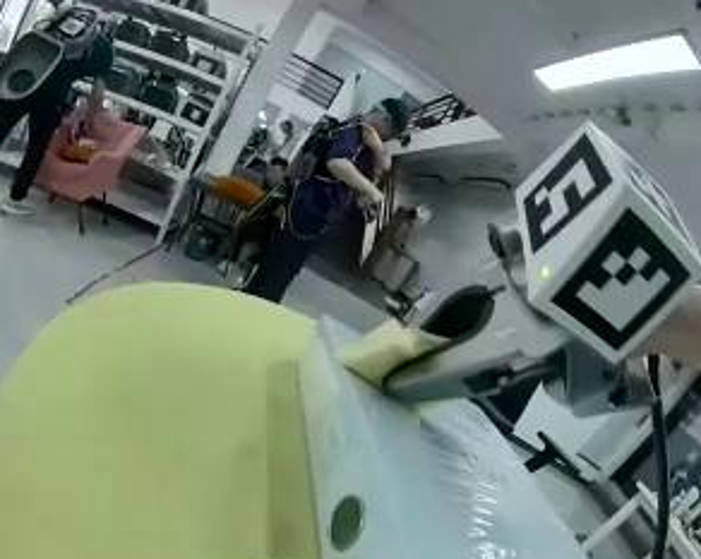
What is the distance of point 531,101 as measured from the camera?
3506 mm

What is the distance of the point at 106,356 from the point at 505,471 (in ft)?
1.07

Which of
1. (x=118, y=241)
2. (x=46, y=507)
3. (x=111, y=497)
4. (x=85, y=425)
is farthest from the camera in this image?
(x=118, y=241)

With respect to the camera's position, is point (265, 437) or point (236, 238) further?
point (236, 238)

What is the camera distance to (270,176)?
3079mm

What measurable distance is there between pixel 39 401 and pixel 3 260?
2.04 meters

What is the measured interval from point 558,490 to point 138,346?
4314 mm

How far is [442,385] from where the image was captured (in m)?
0.24

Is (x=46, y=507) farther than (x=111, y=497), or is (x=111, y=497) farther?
(x=111, y=497)

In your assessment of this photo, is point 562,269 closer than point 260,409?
Yes

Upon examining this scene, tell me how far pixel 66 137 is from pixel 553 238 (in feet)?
10.53

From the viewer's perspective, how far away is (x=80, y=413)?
0.14 metres

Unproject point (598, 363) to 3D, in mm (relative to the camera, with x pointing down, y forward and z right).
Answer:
(39, 195, 144)

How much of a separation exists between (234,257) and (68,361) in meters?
3.08

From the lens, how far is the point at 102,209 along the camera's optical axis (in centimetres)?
288.1

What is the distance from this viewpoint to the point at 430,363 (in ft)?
0.80

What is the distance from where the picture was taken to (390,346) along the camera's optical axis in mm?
257

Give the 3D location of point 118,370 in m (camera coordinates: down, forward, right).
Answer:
(0.052, 0.196, -0.146)

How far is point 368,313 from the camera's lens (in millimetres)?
4070

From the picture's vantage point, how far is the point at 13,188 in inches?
76.47

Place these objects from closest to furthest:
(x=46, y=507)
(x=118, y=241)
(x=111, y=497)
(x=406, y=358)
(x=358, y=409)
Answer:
(x=46, y=507) → (x=111, y=497) → (x=358, y=409) → (x=406, y=358) → (x=118, y=241)

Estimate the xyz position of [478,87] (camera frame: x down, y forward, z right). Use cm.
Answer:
(-193.4, 368.7, 129.7)

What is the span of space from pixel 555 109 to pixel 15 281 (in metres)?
4.29
